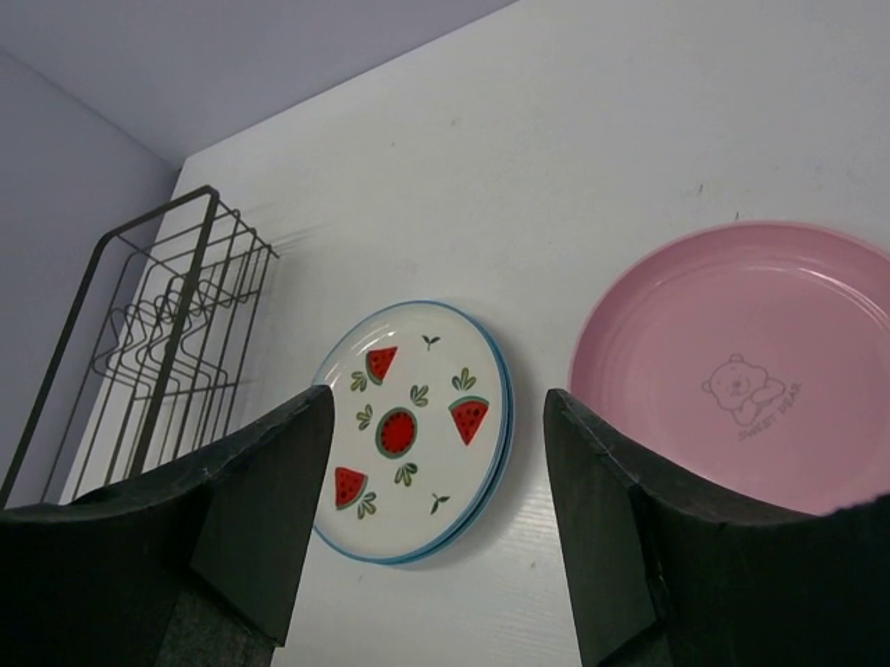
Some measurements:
Query: Left or right: which lateral move takes the gripper away from the pink plate at pixel x=751, y=360?
Result: left
Query: Is advancing the gripper 7 cm too little to take its fingertips up to the pink plate at pixel x=751, y=360?
Result: yes
Query: If the pink plate at pixel x=751, y=360 stays put, which way does the white plate at pixel x=410, y=430 go to reach it, right or left?
Result: right
